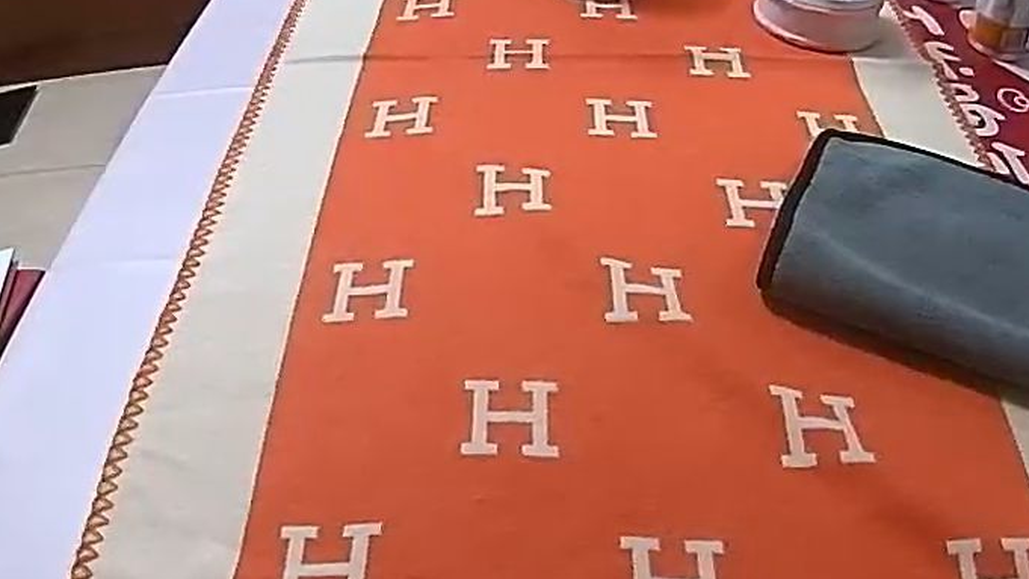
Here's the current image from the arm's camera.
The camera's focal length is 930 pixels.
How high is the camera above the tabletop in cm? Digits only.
35.3
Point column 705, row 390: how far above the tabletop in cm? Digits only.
0.0
